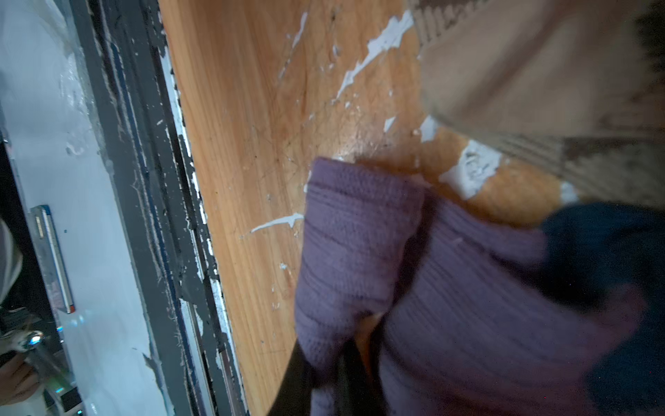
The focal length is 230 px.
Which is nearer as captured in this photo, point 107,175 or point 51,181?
point 107,175

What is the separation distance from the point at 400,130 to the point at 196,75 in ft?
0.390

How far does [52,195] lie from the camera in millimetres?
312

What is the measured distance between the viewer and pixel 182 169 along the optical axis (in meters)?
0.158

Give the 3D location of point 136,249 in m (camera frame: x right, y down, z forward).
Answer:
(-0.166, 0.040, 0.205)

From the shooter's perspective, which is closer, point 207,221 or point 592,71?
point 592,71

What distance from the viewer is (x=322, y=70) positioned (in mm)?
93

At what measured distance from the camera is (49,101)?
10.16 inches

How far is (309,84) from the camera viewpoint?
0.320 ft

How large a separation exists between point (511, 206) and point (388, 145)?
1.65 inches

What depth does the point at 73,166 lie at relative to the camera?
0.829 feet

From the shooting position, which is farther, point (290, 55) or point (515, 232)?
point (290, 55)

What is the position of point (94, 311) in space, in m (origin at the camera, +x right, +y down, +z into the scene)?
(-0.298, 0.134, 0.300)

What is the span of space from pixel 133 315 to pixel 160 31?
0.797ft

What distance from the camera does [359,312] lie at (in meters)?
0.072

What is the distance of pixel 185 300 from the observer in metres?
0.183
